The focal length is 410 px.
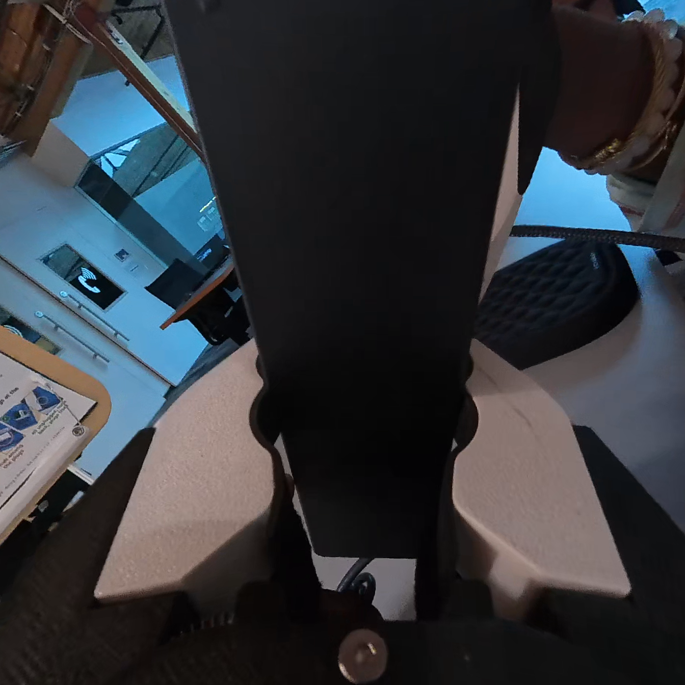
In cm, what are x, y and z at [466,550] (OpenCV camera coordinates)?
(2.1, 3.6, 6.6)

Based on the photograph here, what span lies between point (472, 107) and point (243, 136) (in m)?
0.031

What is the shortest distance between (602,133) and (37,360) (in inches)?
24.34

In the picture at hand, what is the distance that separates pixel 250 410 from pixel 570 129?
0.212m

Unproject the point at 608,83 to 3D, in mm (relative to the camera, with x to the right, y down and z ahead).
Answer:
(123, -117, 192)

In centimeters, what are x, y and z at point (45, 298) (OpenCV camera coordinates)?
(-320.9, -43.1, 473.5)

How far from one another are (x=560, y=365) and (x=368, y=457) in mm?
217

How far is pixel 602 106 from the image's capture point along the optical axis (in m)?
0.197

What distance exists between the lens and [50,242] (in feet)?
16.510

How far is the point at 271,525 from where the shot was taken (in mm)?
68

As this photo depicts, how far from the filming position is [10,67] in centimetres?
468.0

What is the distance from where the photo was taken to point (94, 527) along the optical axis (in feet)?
0.227

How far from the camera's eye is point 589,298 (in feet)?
0.889

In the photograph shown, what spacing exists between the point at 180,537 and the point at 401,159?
0.068 m

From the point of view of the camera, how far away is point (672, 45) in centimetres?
18.3

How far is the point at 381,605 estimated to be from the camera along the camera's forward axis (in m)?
0.231

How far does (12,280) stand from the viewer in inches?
180.37
